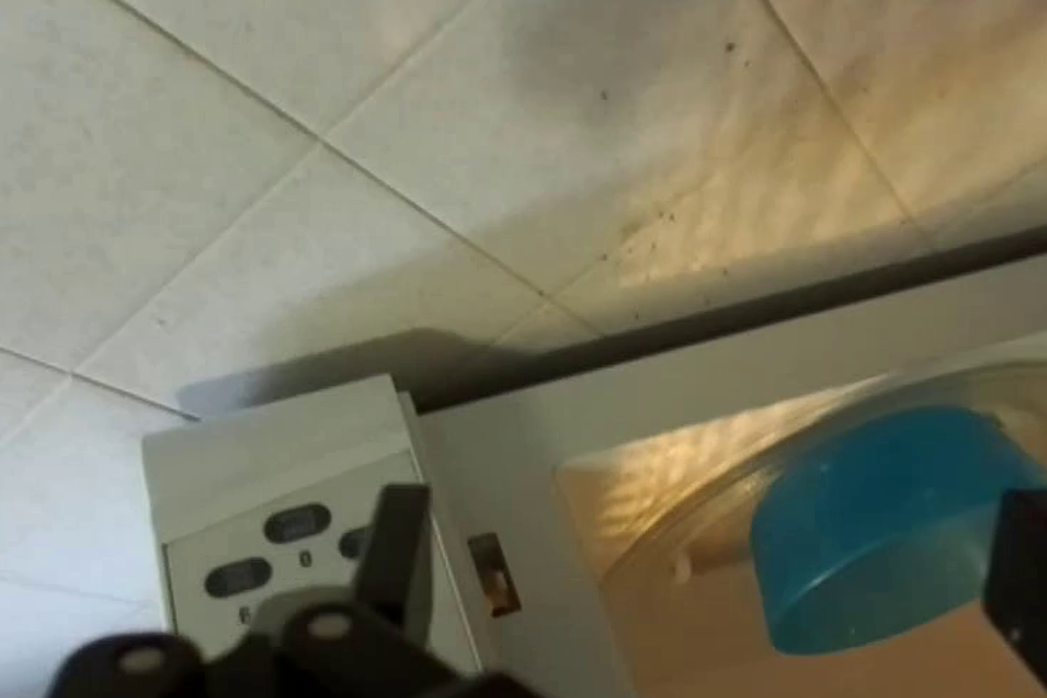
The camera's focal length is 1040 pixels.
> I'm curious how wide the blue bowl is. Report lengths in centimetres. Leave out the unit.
10.2
